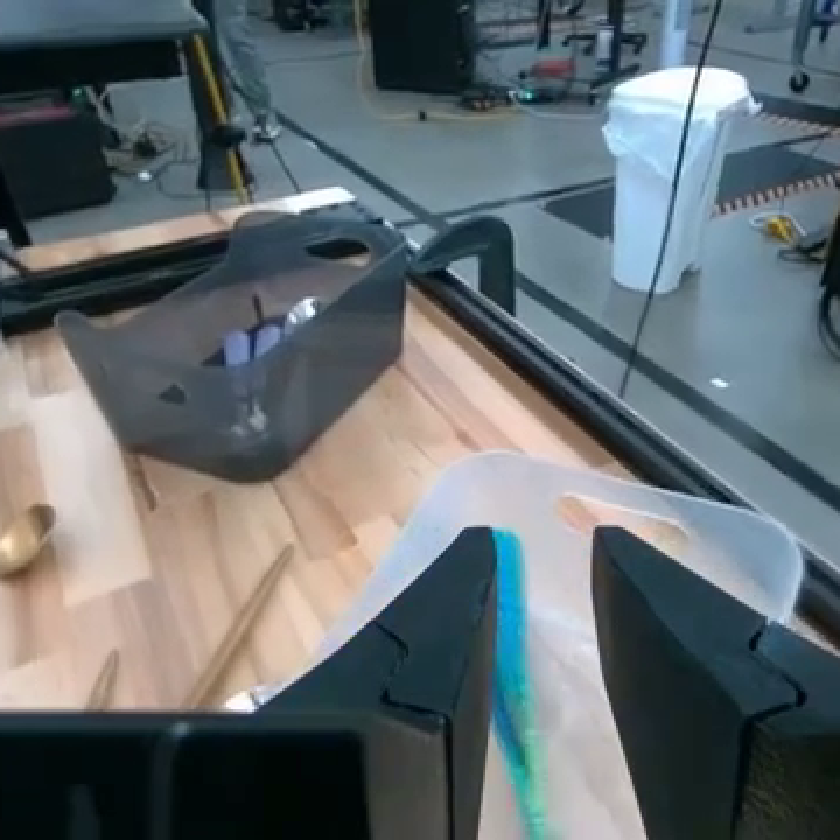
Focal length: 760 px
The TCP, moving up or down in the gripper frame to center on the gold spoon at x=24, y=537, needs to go 13.1 cm down.
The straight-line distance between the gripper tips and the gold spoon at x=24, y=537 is 36.2 cm.
